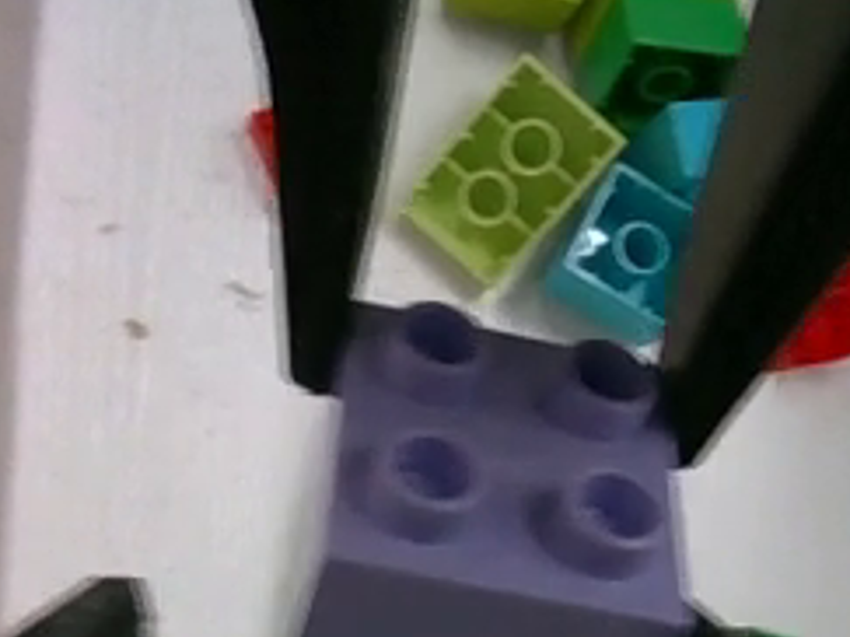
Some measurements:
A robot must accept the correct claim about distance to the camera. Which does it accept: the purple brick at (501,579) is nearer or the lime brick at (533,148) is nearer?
the purple brick is nearer
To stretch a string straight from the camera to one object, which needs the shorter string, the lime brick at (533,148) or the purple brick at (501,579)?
the purple brick
